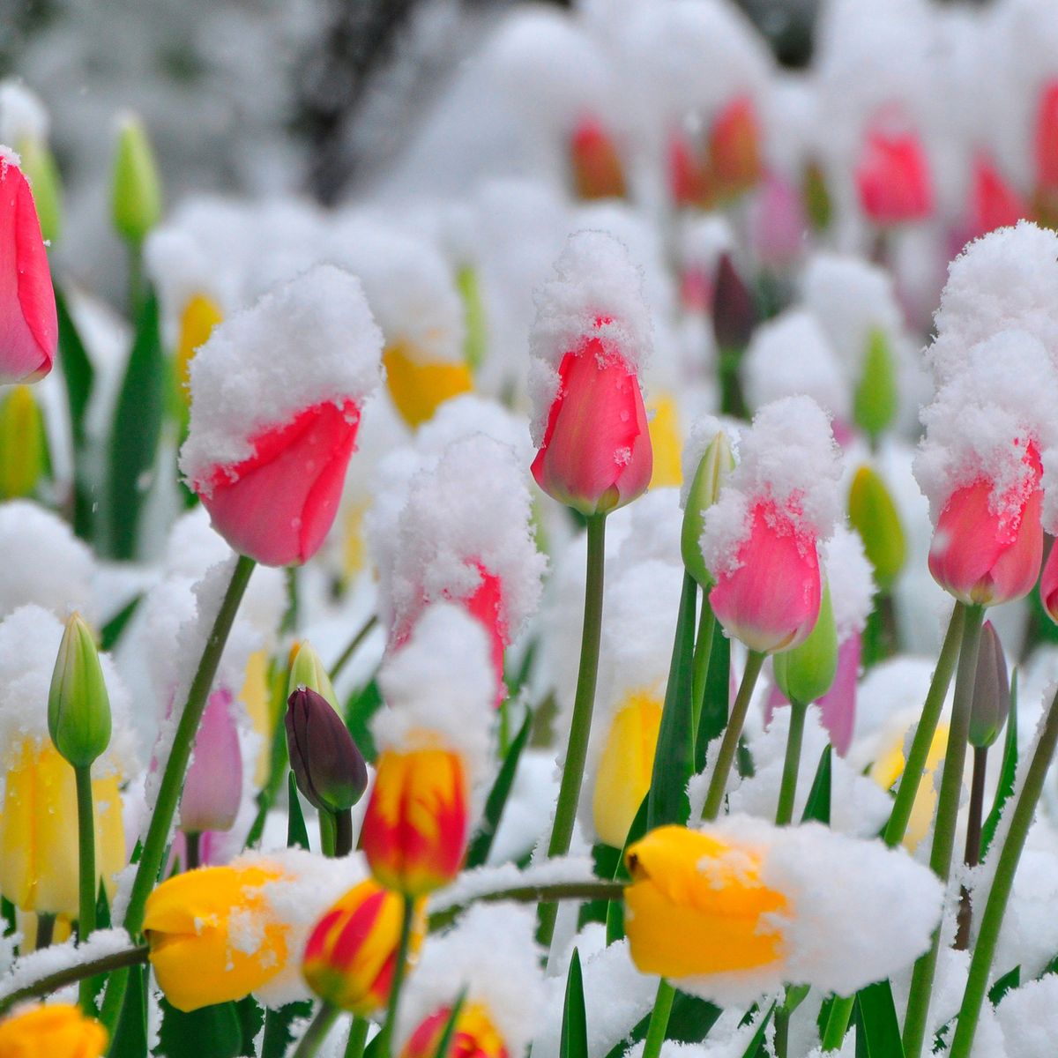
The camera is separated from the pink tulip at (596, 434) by 0.821 m.
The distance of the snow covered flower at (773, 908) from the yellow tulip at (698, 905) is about 0.021 m.
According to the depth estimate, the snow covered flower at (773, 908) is 0.667 m from the camera.
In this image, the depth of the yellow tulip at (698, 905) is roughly 0.671 m.
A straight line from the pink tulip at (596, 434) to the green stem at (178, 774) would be 0.182 m long.
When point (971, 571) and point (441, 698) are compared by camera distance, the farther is point (971, 571).
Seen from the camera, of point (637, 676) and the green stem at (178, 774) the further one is point (637, 676).
